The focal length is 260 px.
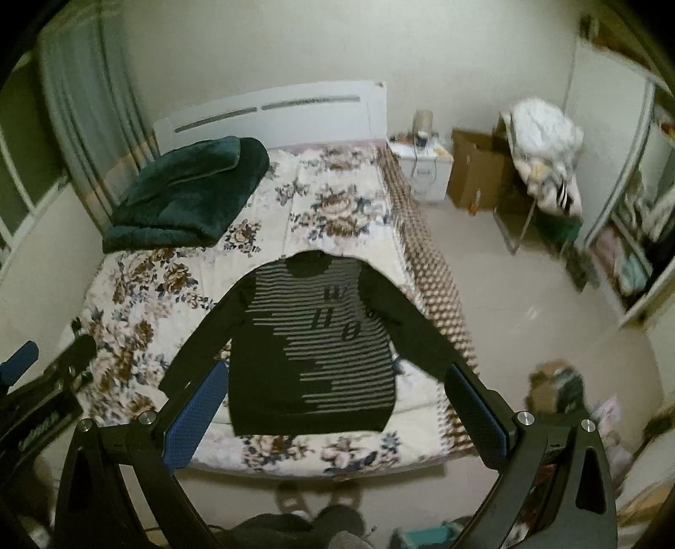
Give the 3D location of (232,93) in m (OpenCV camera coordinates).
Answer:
(-0.706, -1.281, 1.277)

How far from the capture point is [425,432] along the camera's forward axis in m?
0.579

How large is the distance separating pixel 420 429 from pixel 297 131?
69.81 inches

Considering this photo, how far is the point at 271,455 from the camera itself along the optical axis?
1.831ft

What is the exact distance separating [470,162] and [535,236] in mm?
880

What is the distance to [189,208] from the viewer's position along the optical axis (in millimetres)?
931

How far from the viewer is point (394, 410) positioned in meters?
0.613

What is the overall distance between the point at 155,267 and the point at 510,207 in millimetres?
2426

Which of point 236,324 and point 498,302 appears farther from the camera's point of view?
point 498,302

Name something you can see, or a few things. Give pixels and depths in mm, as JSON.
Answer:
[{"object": "folded dark green blanket", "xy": [185, 194], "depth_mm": 963}, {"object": "nightstand", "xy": [423, 168], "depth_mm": 1548}, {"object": "white headboard", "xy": [274, 110], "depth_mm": 1397}, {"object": "sweater", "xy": [312, 346], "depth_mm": 721}, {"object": "cardboard box", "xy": [476, 178], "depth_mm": 1572}]

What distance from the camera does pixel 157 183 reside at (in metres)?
0.986

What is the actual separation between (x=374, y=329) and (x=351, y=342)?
0.078 meters

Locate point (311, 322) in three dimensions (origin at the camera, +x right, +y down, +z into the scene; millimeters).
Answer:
(-80, 108, 769)

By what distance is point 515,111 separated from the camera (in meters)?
1.098

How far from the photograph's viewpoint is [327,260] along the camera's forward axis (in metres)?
0.901

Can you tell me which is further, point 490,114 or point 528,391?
point 490,114

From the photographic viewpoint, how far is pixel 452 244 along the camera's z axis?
163.1 cm
